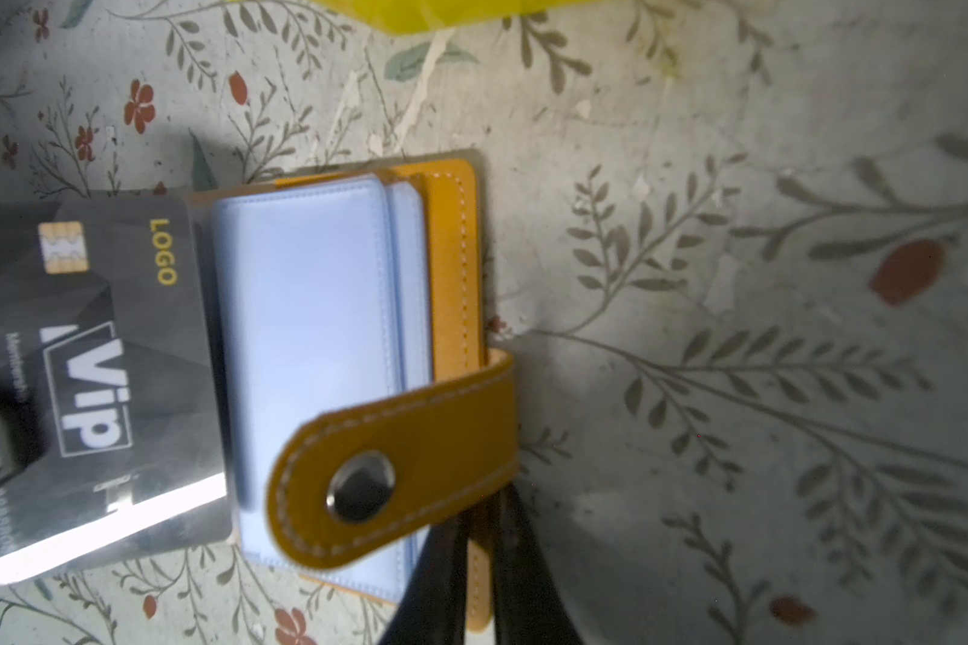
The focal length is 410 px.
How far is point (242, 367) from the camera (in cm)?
11.2
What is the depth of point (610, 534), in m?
0.09
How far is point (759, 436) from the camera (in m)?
0.07
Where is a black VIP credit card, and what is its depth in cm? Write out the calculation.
Position in the image: (65, 286)
Opposite edges: (51, 202), (103, 563)
Size in the image = √((103 - 51)² + (563 - 202)²) = 365 px
Physical size ≈ 8.6 cm
Depth = focal length · physical size / size in the image = 410 · 8.6 / 365 = 9.7 cm
